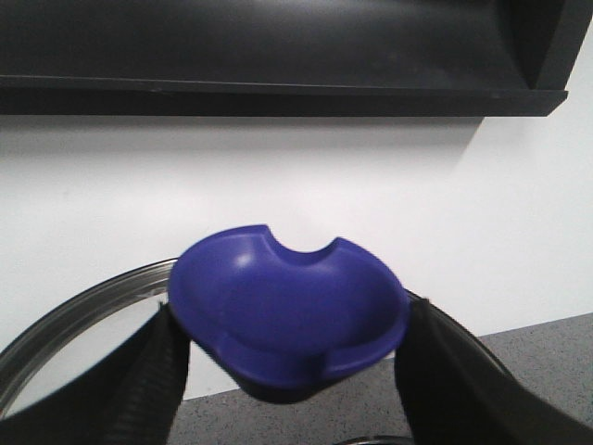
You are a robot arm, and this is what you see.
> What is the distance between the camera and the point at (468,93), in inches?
13.3 inches
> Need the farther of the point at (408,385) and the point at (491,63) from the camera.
the point at (491,63)
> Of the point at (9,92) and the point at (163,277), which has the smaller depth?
the point at (163,277)
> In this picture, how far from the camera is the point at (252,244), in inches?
5.1 inches
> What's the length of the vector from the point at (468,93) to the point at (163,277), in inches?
10.3 inches
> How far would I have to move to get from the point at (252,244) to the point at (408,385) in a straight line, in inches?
2.1 inches
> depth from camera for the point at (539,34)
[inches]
13.6 inches
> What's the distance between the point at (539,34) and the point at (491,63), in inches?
1.5 inches
